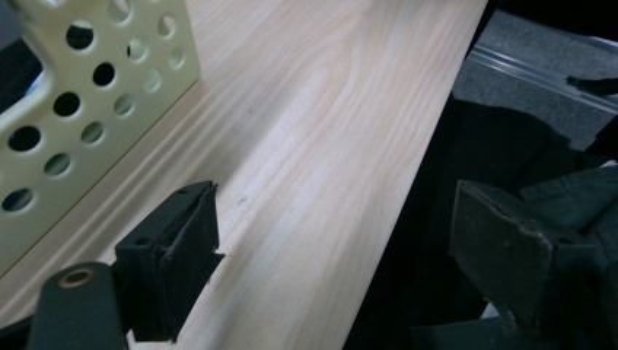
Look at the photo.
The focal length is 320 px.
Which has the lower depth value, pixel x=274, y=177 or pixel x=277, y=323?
pixel x=277, y=323

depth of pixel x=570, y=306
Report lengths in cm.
6 centimetres

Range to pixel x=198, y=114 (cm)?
15 centimetres

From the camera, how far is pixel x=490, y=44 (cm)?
133 centimetres

